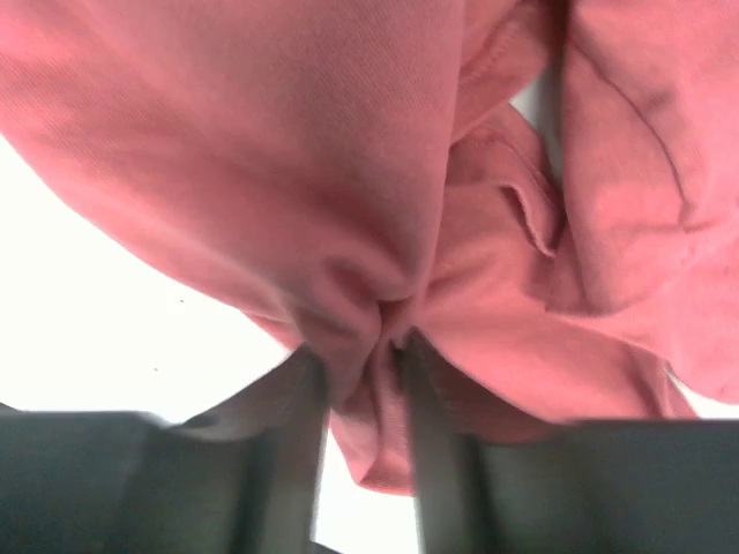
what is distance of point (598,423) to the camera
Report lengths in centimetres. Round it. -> 3
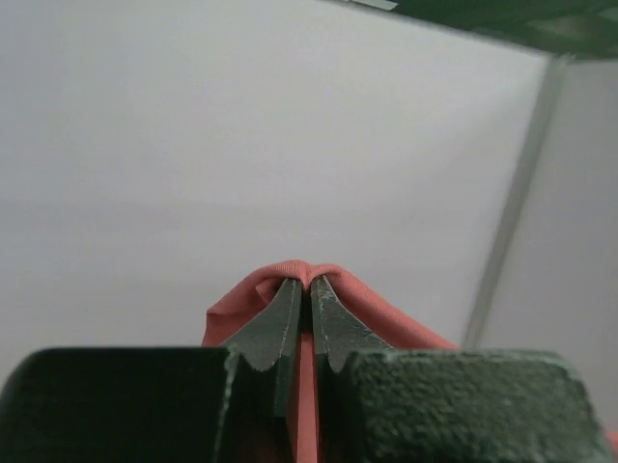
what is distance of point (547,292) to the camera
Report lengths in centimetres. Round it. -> 90
